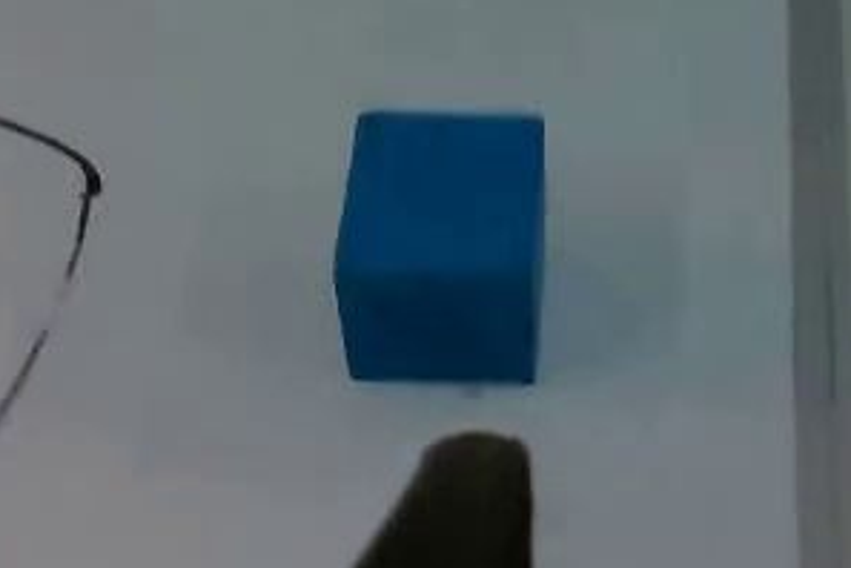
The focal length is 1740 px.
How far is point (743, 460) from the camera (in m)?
0.45
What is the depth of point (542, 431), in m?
0.45
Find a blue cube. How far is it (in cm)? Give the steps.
Position in the image: (445, 242)
Edge pixels: (439, 113), (439, 382)
Size in the image = 382 − 113 = 269 px
Physical size ≈ 7.0 cm
Distance from the camera = focal length × physical size / size in the image = 1740 × 7.0 / 269 = 45.3 cm
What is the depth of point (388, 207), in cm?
43.0
